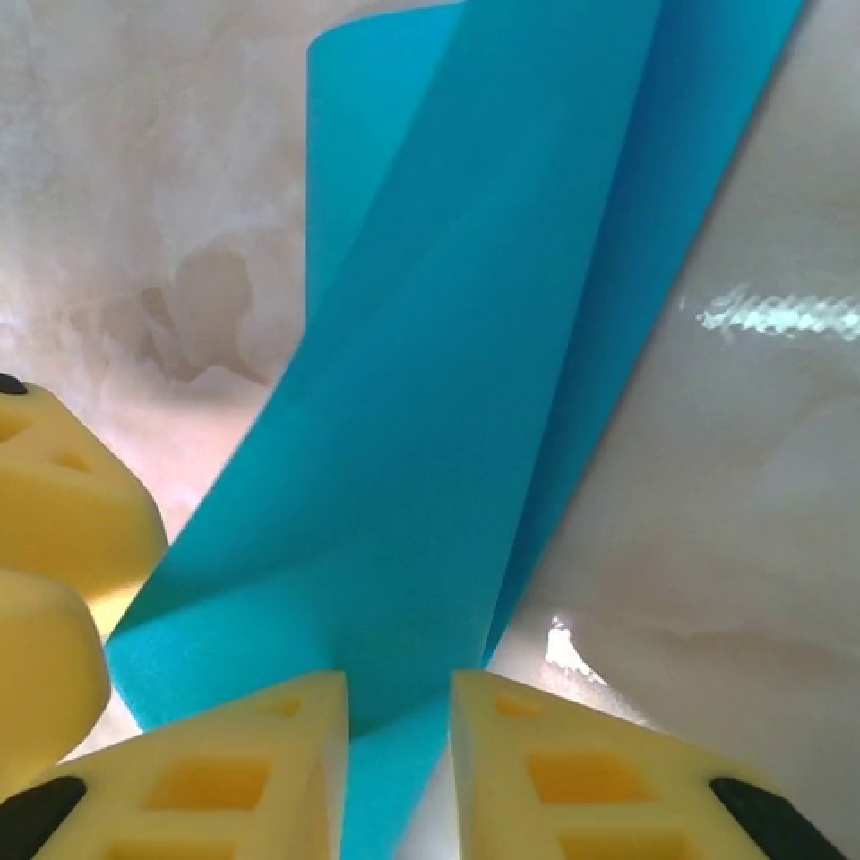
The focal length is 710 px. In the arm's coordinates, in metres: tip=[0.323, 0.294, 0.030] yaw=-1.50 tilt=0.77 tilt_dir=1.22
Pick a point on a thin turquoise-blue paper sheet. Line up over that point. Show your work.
Thin turquoise-blue paper sheet: pixel (516, 160)
Going straight down, the gripper lands at: (443, 678)
Error right in the image: about 0.010 m
Error up in the image: about 0.068 m
Image right, in the arm's axes = (cos(yaw), sin(yaw)) = (cos(-1.50), sin(-1.50)) = (0.071, -0.997)
Image up, in the arm's axes = (-sin(yaw), cos(yaw)) = (0.997, 0.071)
Move = error right * image right + error up * image up = 0.010 * (0.071, -0.997) + 0.068 * (0.997, 0.071) = (0.069, -0.005) m
Target = tip + move = (0.323, 0.294) + (0.069, -0.005) = (0.392, 0.289) m
Length of the move = sqrt(0.069^2 + (-0.005)^2) = 0.069 m
Lined up before the move (within 0.02 m)? 0.069 >= 0.02, so no
